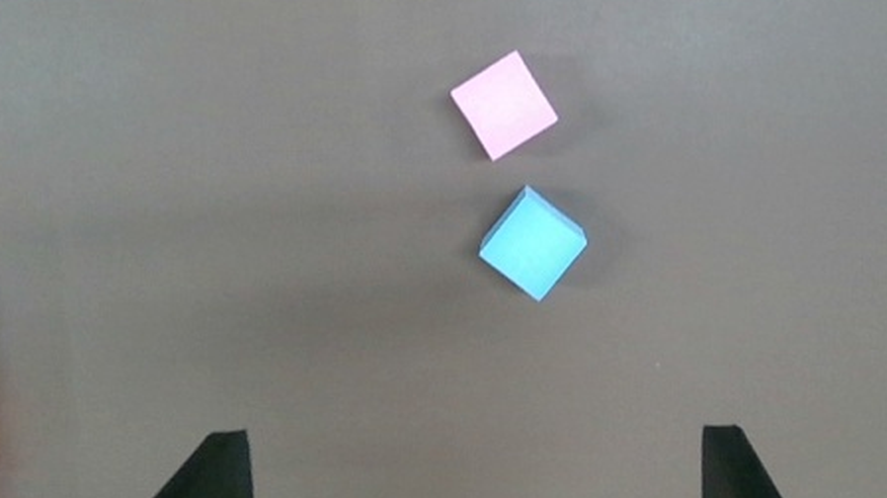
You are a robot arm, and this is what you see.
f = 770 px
**Question:** Compute the up-down displacement of the pink block located at <504, 105> from the gripper's pointing axis in the tool frame.
a) 2.1 inches down b) 2.1 inches up
**Answer:** b

**Question:** how far sideways is the light blue block located at <534, 240> from the tool tip
**Answer:** 0.8 inches right

**Question:** how far forward along the tool axis is the pink block located at <504, 105> relative to the finger tips
a) 16.7 inches b) 11.7 inches
**Answer:** a

**Question:** Quick check: fingertips to the light blue block located at <534, 240>, along the approach axis, how far?
a) 16.6 inches b) 9.1 inches
**Answer:** a

